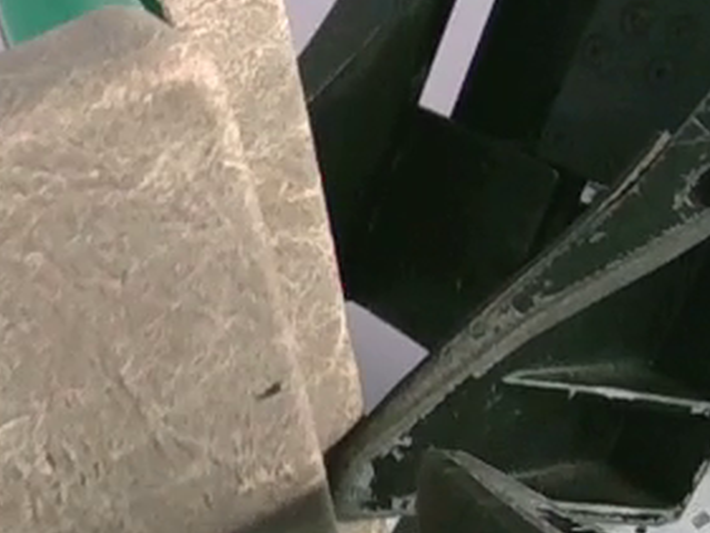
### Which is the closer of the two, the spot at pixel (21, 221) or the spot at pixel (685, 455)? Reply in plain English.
The spot at pixel (21, 221) is closer to the camera.

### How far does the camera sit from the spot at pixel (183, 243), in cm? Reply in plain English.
I'd say 12.7cm.

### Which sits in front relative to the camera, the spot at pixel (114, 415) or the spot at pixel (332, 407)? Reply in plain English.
That's the spot at pixel (114, 415).

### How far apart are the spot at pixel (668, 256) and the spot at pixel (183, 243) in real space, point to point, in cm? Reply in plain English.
Around 9.5cm.

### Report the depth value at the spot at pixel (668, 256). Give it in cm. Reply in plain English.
19.2cm.

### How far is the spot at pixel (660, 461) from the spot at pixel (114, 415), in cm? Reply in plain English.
It's about 12.4cm.

